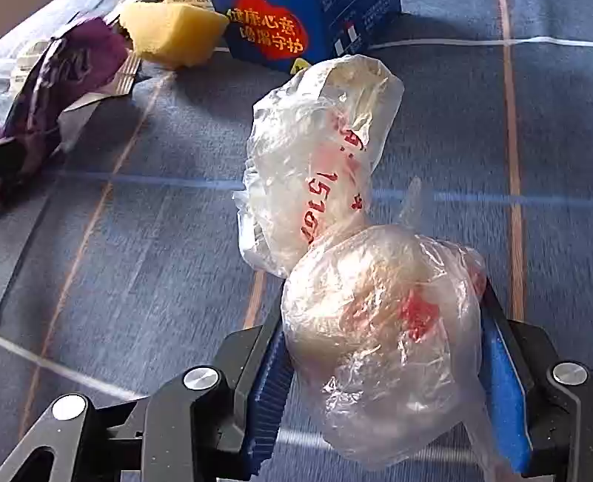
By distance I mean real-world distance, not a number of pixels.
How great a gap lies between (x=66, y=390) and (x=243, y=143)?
13.2 cm

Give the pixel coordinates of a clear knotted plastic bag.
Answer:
[377,321]

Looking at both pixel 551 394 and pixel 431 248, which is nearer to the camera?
pixel 551 394

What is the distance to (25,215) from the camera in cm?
21.5

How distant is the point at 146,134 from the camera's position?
220mm

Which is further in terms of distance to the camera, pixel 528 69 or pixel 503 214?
pixel 528 69

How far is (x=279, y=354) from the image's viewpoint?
0.322 feet

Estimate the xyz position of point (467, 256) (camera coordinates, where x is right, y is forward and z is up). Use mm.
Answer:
(40, 104, -4)

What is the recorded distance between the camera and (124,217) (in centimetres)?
19.7

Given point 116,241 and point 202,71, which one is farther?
point 202,71

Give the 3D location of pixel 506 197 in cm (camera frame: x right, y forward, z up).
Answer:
(7.7, 15.5, 1.5)

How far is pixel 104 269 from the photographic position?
0.186 metres

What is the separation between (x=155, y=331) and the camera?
16.6cm

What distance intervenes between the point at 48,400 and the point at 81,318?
0.039m

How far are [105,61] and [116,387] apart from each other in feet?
0.513

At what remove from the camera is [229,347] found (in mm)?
96

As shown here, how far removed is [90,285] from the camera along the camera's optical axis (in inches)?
7.23

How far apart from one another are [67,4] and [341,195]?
347 mm
